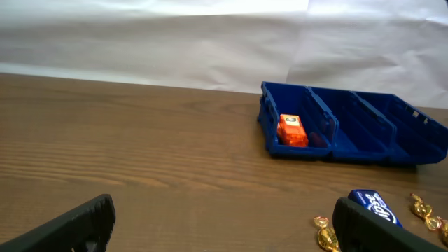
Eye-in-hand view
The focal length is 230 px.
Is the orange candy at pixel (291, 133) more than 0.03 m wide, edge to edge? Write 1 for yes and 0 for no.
1
